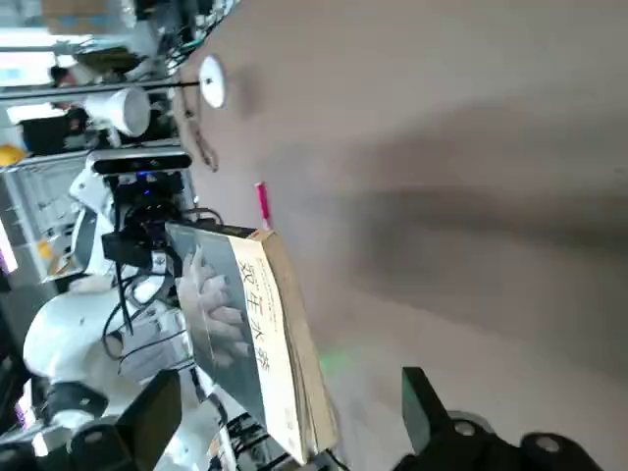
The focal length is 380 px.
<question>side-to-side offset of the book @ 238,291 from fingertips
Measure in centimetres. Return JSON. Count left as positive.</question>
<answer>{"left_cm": 5.3}</answer>
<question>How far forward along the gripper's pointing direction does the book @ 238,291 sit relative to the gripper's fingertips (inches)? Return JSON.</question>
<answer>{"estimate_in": 5.8}</answer>
